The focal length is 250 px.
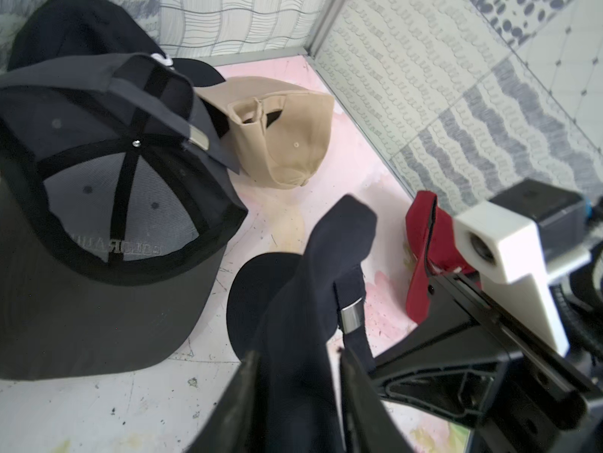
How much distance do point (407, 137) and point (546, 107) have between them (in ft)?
0.802

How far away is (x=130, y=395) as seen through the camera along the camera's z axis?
0.238 m

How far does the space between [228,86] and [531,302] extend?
1.414 feet

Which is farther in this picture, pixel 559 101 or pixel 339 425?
pixel 559 101

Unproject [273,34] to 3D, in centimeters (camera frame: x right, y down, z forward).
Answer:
(-6.2, -39.1, 54.4)

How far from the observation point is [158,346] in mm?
250

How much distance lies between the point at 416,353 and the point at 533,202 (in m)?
0.103

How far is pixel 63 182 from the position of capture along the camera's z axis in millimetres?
245

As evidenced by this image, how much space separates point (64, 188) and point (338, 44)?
63.8cm

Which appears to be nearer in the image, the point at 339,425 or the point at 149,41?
the point at 339,425

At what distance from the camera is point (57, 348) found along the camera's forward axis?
20.4 cm

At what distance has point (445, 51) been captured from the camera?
0.494 metres

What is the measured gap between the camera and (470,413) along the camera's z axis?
168mm

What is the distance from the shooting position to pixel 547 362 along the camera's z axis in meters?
0.145

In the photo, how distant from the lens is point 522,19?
0.409 m

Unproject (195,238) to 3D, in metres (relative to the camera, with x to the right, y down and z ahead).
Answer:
(-0.124, 0.013, 0.297)

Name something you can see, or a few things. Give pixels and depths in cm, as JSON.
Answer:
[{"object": "beige cap", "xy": [279, 133], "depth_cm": 41.2}, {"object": "grey cap", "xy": [100, 197], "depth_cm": 27.5}]

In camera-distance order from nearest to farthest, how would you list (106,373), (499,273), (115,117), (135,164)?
(499,273) < (106,373) < (115,117) < (135,164)
